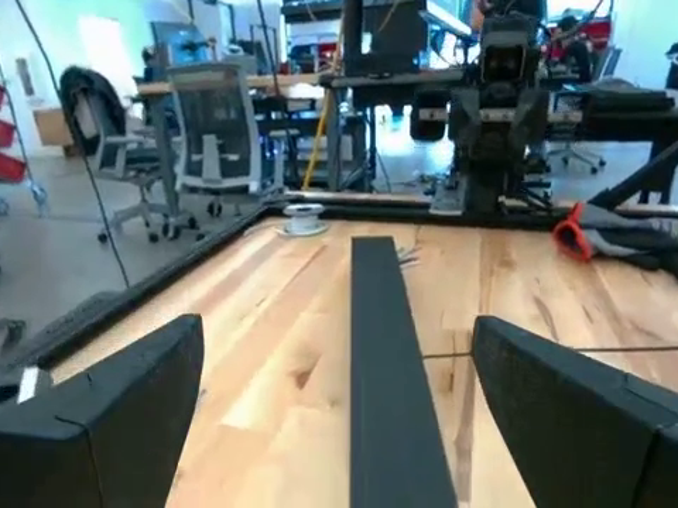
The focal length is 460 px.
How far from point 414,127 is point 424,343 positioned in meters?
0.284

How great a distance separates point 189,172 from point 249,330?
85.18 inches

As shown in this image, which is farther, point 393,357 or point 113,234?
point 113,234

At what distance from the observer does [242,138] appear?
2286 mm

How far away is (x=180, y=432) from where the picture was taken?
8.6cm

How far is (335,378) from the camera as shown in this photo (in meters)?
0.379

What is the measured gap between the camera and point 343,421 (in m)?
0.334

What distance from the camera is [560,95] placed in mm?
529

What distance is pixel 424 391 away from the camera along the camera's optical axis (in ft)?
0.931

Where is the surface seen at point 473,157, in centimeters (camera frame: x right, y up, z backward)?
(19.9, 14.4, -69.9)

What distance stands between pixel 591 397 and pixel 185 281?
53.5 cm

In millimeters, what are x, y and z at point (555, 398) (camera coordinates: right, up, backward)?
(37, -25, -81)

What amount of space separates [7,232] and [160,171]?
59.15 inches

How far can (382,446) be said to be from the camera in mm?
242

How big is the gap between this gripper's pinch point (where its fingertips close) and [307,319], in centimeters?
36.1

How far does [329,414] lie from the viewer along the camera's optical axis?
340 mm

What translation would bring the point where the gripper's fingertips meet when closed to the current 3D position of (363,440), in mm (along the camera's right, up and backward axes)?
(11, -81, -137)

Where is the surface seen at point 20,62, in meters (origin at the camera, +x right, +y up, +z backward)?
(-2.586, 1.555, -3.506)

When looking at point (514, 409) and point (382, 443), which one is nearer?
point (514, 409)

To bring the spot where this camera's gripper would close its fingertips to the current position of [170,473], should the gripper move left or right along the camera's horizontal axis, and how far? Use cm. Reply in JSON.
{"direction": "left", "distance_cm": 3.3}

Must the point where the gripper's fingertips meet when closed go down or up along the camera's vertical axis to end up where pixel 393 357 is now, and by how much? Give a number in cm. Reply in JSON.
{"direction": "down", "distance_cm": 5.1}

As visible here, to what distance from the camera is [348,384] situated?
14.61 inches

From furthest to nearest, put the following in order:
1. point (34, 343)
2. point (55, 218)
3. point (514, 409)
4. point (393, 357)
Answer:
point (55, 218)
point (34, 343)
point (393, 357)
point (514, 409)

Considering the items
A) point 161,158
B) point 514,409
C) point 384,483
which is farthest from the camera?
point 161,158

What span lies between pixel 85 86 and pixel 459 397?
267.6 centimetres

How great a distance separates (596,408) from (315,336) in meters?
0.375

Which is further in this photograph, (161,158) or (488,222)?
(161,158)
